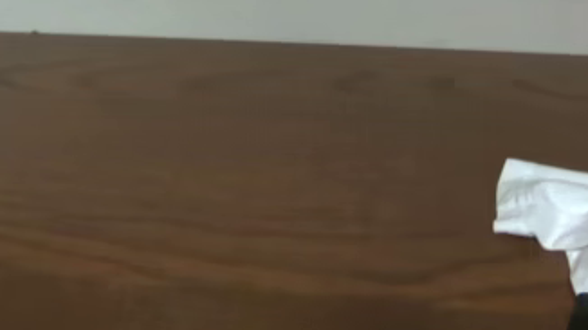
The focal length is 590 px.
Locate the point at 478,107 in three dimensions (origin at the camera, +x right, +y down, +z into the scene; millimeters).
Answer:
(156, -49, 498)

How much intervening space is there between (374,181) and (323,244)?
0.245ft

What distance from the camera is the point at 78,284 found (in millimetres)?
327

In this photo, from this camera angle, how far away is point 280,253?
35.0 cm

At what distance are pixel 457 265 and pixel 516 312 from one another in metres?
0.041

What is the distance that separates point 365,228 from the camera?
370mm

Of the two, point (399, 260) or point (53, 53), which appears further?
point (53, 53)

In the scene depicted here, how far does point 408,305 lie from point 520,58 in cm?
36.2

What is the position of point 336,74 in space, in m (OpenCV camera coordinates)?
(0.040, -0.085, 0.548)

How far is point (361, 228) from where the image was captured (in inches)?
14.57

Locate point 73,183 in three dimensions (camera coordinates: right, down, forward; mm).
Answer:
(-153, 12, 402)

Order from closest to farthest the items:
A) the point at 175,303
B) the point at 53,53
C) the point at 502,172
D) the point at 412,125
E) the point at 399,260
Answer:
1. the point at 175,303
2. the point at 399,260
3. the point at 502,172
4. the point at 412,125
5. the point at 53,53

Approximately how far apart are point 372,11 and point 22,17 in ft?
1.236

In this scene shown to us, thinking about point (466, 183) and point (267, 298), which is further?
point (466, 183)

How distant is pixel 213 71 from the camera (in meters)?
0.548

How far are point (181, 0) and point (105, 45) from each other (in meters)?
0.092

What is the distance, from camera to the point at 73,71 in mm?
548

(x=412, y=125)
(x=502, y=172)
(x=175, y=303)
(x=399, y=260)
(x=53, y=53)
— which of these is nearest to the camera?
(x=175, y=303)

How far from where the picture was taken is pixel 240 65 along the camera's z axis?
56.1 cm

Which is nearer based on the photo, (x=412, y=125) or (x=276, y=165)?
(x=276, y=165)

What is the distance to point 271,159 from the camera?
42.9 cm

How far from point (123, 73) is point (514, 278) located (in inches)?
15.14

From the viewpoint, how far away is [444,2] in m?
0.576
